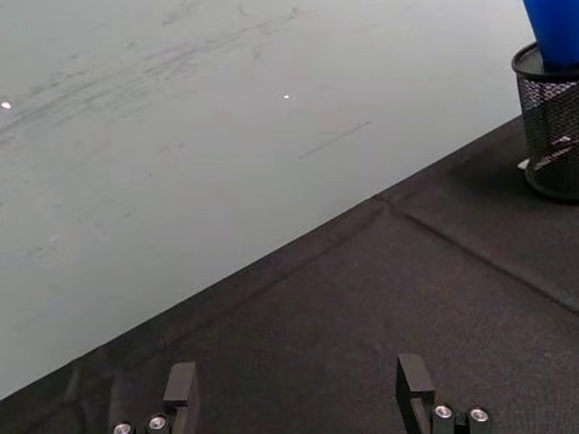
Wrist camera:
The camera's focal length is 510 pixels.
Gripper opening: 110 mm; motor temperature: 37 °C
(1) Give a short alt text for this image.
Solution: Gripper view of a dark covering and mesh holder
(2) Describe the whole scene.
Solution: A wrist or hand-held gripper's two dark fingers show at the bottom, over a dark, creased, cloth-like covering. A pale, scuffed surface fills the upper left, meeting the dark covering along a diagonal edge. At the right edge is a black mesh holder with something blue at its top.
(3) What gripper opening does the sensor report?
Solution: The reported gripper opening is 110 mm.
(4) Which is closer to where the photo was taken from, the black cloth seen at (405, 313) or the spot at (26, 186)?
Solution: black cloth seen at (405, 313)
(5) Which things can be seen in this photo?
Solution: A black mesh holder, a blue object partly in view, a dark cloth-like covering, a pale scuffed surface and two gripper fingers.
